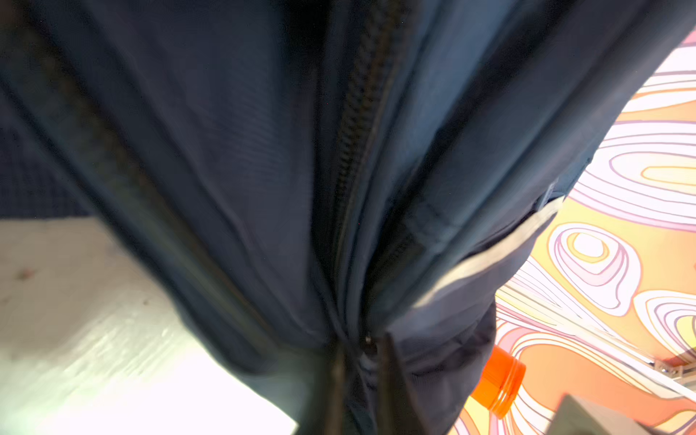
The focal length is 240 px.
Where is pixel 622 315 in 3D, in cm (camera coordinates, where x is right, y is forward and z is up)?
(65.0, 57.6, -22.6)

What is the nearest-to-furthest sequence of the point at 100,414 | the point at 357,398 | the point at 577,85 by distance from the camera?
the point at 577,85
the point at 100,414
the point at 357,398

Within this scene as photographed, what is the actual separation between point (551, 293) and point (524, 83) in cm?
84.9

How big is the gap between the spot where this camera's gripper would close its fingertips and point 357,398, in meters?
0.020

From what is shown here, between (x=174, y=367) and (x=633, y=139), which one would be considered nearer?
(x=174, y=367)

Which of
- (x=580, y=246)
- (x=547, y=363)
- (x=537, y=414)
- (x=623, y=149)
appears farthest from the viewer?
(x=547, y=363)

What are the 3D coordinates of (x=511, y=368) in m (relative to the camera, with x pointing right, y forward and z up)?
(0.280, 0.418, -0.249)

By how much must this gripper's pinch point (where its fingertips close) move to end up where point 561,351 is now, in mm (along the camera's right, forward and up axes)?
(568, 552, -292)

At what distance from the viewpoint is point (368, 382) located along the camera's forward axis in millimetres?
74

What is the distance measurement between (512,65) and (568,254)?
0.714 meters

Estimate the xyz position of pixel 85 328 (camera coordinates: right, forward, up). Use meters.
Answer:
(-0.067, 0.062, -0.027)

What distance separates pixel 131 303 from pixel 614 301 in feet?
2.829

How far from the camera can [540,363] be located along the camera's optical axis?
0.642 meters

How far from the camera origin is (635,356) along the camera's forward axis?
23.78 inches

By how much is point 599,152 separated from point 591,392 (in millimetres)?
554

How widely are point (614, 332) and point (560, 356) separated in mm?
140

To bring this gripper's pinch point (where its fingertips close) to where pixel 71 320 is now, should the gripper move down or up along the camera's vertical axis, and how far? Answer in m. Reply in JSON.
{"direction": "up", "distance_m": 0.026}

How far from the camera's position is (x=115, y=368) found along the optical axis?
71mm

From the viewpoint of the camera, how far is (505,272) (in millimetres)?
146

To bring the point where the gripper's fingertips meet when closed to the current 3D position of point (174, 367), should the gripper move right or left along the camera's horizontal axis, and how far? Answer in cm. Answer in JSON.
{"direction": "left", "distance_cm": 6.0}

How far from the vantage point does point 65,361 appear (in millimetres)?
61

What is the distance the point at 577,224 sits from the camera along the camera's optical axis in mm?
512

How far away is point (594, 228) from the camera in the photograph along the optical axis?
49.5 centimetres

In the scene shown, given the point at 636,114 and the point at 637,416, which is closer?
the point at 636,114

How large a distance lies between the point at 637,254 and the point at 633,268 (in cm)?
4.0

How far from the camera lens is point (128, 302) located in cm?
6.7

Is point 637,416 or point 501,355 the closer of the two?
point 501,355
